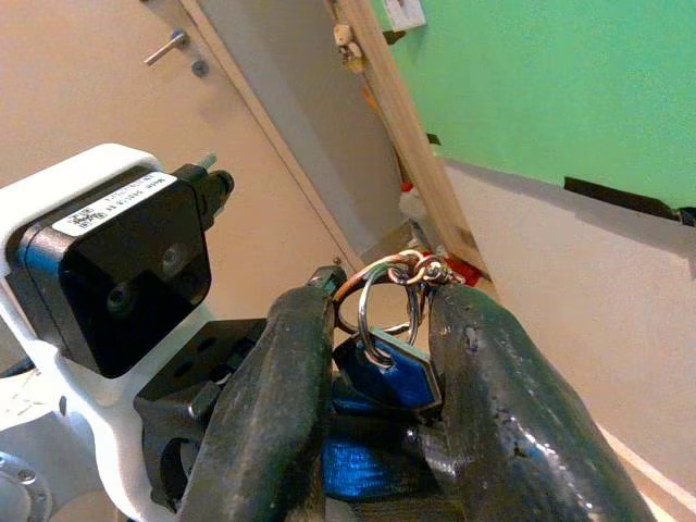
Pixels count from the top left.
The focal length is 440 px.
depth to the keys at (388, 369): 8.7 cm.
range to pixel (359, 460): 8.7 cm.
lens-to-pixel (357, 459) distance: 8.7 cm.
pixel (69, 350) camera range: 10.6 cm.
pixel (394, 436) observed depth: 8.8 cm.
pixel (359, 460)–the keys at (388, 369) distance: 1.9 cm.
